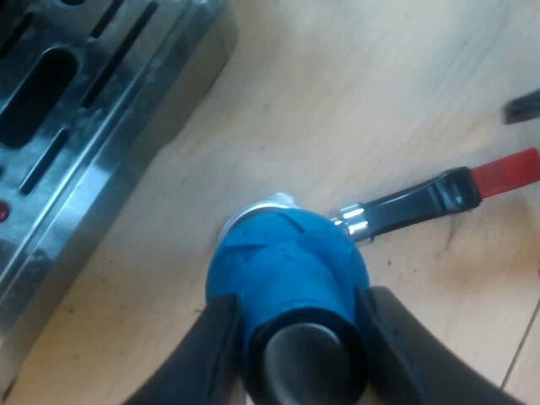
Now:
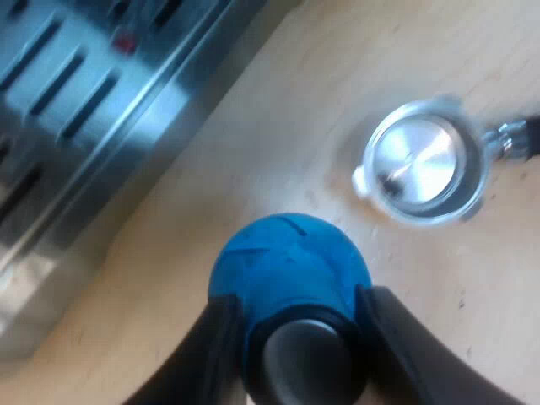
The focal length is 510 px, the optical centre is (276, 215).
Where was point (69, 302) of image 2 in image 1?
out of view
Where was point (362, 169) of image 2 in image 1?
hidden
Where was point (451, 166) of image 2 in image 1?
hidden
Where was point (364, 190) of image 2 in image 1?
hidden
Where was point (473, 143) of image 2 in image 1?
hidden
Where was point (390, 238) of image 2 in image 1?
hidden
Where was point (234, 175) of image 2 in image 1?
[120, 308]
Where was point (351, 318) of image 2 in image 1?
on the gripper
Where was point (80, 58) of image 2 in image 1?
out of view
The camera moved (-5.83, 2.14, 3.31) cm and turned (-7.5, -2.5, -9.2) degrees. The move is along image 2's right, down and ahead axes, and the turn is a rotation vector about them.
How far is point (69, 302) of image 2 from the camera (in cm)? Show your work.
Match in image 1: out of view, so can't triangulate
Estimated depth ≈ 24.5 cm
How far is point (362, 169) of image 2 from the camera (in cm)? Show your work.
Match in image 1: hidden, so can't triangulate
Estimated depth ≈ 25.3 cm
